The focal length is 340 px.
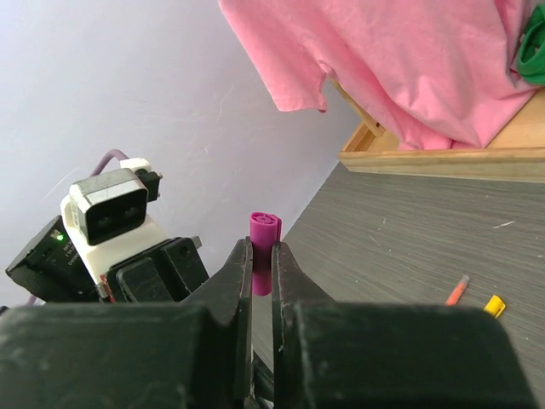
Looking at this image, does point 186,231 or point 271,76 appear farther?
point 186,231

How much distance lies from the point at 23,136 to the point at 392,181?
2.260 ft

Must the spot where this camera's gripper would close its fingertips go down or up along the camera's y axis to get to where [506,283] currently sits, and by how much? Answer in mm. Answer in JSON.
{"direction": "down", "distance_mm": 68}

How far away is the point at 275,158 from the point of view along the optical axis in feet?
2.65

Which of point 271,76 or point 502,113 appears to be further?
point 502,113

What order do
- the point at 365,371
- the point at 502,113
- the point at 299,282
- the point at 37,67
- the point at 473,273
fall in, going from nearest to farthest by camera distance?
the point at 365,371 → the point at 299,282 → the point at 473,273 → the point at 502,113 → the point at 37,67

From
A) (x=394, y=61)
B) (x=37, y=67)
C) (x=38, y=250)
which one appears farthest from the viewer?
(x=37, y=67)

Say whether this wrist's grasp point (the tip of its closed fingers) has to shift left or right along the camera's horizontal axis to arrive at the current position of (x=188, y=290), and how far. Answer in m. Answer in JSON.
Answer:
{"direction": "left", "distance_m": 0.051}

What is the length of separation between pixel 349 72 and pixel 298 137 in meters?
0.34

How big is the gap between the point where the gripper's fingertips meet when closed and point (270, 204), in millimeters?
675

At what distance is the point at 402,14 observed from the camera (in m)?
0.44

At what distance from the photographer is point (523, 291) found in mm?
362

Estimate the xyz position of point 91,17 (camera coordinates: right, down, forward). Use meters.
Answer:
(-0.325, -0.352, 0.610)

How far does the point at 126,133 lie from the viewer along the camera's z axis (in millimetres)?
673

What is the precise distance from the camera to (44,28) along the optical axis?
1.927ft

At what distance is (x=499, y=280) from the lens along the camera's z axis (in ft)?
1.26

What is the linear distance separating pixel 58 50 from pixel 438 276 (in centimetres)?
73.4

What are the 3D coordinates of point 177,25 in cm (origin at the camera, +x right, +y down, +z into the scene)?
(-18.2, -37.0, 67.0)

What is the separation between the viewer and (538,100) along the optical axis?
1.610 feet

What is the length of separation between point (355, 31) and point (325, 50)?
0.148 ft

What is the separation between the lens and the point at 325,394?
3.0 cm

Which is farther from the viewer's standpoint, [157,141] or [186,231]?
[186,231]

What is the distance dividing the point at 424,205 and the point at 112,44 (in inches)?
25.06

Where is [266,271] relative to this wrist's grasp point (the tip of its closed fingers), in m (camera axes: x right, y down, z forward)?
(0.002, 0.009, -0.009)

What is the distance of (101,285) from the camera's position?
0.21 metres

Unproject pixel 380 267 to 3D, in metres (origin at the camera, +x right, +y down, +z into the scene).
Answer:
(0.177, 0.094, 0.526)

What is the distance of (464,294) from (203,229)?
53.7 cm
